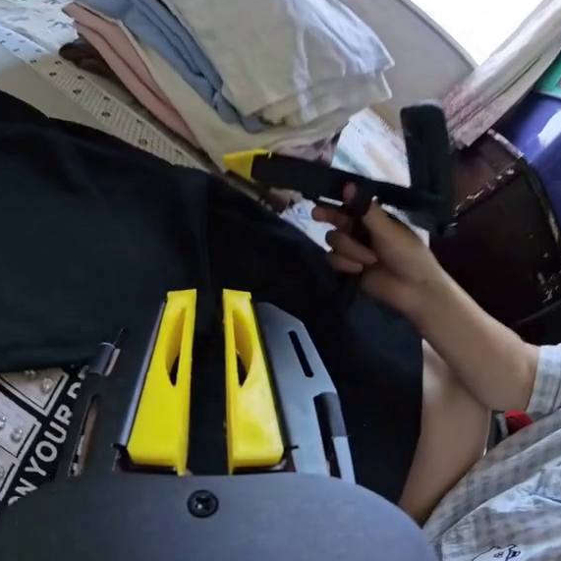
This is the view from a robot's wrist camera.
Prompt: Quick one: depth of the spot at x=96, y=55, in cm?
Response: The depth is 24.0 cm.

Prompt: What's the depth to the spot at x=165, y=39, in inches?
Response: Around 8.9 in.

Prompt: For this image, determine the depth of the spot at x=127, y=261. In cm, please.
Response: About 17.1 cm.

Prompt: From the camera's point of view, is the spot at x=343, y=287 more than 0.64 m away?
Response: No.

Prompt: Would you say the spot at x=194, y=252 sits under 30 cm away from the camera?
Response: Yes.

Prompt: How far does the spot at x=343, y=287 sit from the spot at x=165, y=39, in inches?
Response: Estimated: 13.3 in.

